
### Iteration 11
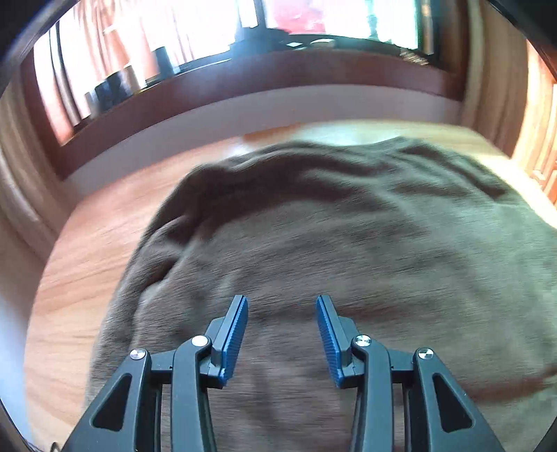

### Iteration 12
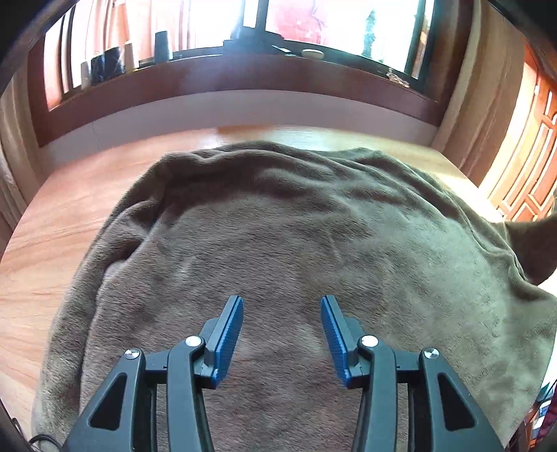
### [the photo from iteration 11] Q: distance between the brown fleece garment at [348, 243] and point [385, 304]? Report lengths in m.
around 0.068 m

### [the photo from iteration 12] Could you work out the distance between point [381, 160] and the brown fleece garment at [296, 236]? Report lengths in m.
around 0.231 m

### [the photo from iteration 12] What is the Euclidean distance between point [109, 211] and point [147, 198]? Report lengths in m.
around 0.082 m

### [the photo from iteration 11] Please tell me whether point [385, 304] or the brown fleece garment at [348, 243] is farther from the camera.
the brown fleece garment at [348, 243]

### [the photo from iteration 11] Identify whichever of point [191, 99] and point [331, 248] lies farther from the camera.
point [191, 99]

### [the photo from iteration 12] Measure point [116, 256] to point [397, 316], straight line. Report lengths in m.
around 0.259 m

